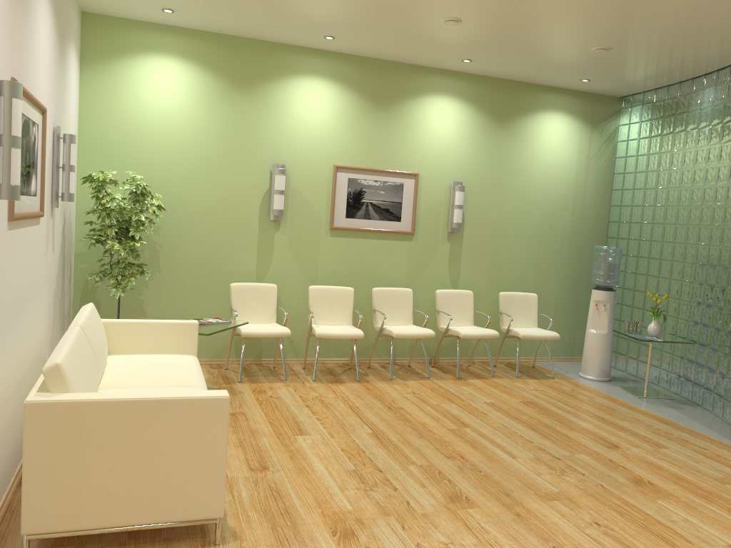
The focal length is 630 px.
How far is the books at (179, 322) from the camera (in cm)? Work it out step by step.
Edge pixels: (159, 320), (200, 325)
Real span: about 35.2 cm
Span in pixels = sqrt((200 - 159)^2 + (325 - 320)^2) = 41 px
Depth = focal length * real span / span in pixels = 630 * 35.2 / 41 = 540.9 cm
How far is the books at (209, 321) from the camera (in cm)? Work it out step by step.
Edge pixels: (192, 319), (231, 322)
Real span: about 34.9 cm
Span in pixels = sqrt((231 - 192)^2 + (322 - 319)^2) = 39 px
Depth = focal length * real span / span in pixels = 630 * 34.9 / 39 = 563.8 cm
